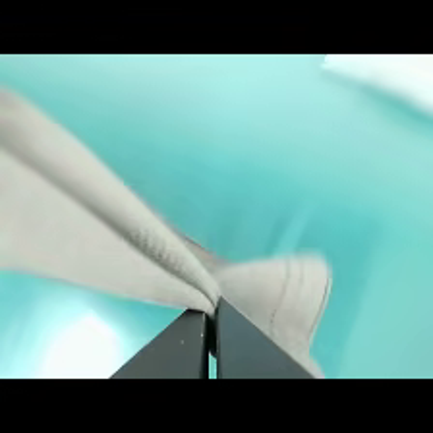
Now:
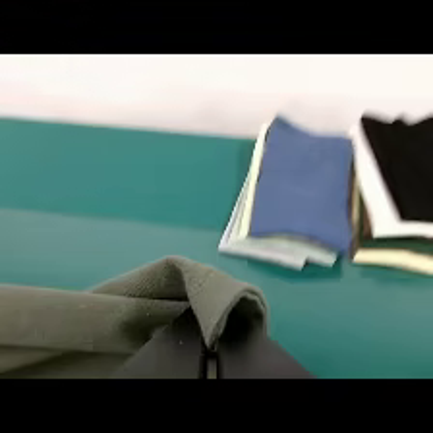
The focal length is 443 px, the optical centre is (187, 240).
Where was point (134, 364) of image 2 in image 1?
on the gripper
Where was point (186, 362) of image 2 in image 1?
on the gripper
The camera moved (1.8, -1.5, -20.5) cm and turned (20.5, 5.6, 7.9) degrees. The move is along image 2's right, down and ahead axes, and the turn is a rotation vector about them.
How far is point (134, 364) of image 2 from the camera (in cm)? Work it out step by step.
Same point in image 1: it moves with the camera, so can't triangulate
Depth by eye ≈ 11.1 cm
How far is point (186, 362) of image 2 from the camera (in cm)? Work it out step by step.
Same point in image 1: it moves with the camera, so can't triangulate
Depth by eye ≈ 11.5 cm
